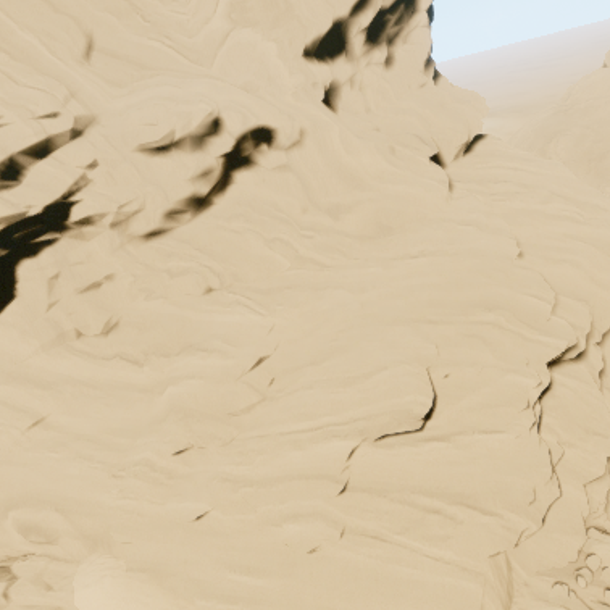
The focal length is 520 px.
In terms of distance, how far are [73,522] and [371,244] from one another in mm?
15320

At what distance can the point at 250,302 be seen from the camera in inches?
868

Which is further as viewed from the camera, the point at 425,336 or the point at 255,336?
the point at 255,336

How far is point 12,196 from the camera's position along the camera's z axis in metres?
19.7

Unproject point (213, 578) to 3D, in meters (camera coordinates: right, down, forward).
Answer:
(-2.77, 8.54, 17.75)

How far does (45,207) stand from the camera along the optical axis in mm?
20049

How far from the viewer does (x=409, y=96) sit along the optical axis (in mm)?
26021

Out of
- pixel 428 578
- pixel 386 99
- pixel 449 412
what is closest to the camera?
pixel 428 578

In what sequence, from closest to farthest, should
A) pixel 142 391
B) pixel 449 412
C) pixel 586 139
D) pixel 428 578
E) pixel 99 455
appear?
pixel 428 578, pixel 449 412, pixel 99 455, pixel 142 391, pixel 586 139

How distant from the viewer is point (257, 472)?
19096mm

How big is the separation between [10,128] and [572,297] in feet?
76.8

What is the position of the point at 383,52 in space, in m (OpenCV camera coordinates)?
(4.04, -13.03, 25.07)

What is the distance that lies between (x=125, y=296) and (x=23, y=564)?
9.81 metres

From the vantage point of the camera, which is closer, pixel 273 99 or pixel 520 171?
pixel 273 99

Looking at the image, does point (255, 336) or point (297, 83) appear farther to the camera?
point (297, 83)

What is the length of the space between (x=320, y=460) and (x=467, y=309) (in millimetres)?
8059

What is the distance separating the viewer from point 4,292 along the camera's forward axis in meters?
21.3

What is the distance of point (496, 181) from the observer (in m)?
25.3

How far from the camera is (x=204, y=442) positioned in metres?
19.8

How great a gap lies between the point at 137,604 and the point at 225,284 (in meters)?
11.4

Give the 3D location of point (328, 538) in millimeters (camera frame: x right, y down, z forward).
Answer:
(855, 7402, 17531)

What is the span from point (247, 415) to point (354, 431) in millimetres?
4234

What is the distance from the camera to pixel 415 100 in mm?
26059
